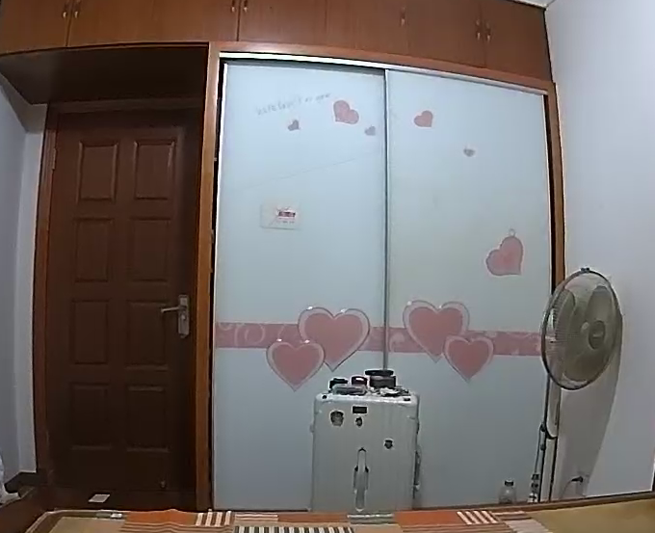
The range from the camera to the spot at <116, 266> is 286.8 cm.
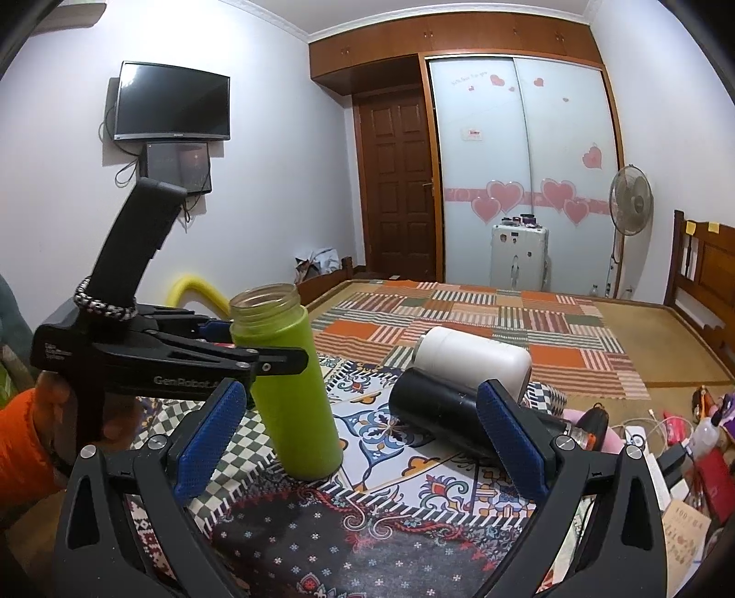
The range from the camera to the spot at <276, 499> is 21.2 cm.
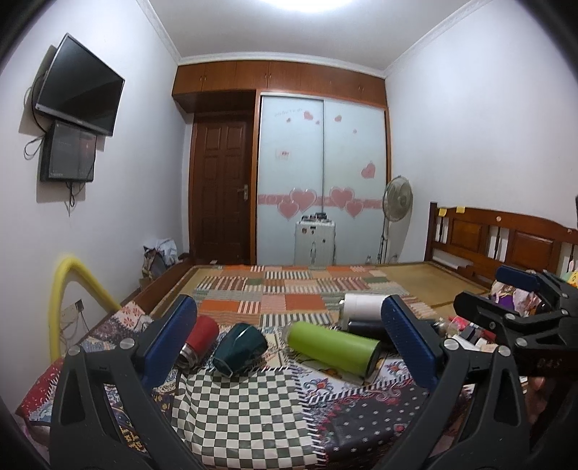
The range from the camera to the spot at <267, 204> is 230.6 cm.
